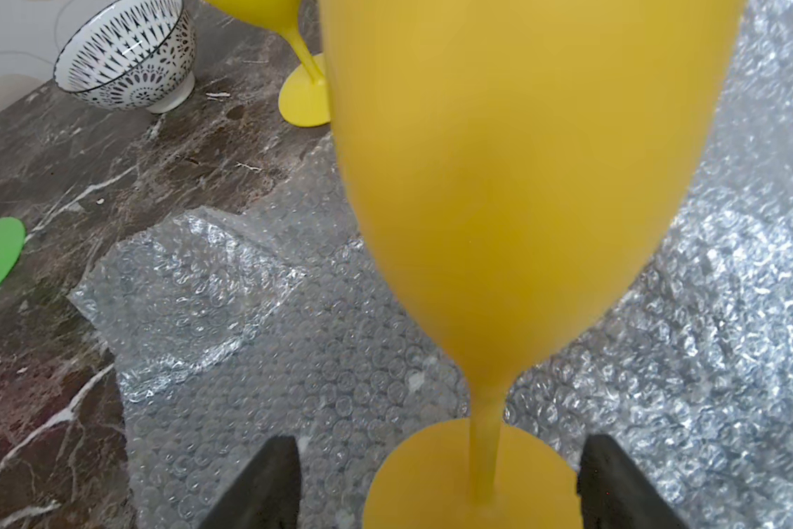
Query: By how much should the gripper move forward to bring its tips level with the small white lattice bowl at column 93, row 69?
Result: ~34.1 cm
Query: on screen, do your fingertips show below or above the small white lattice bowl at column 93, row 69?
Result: below
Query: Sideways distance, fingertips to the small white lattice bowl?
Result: left 29.0 cm
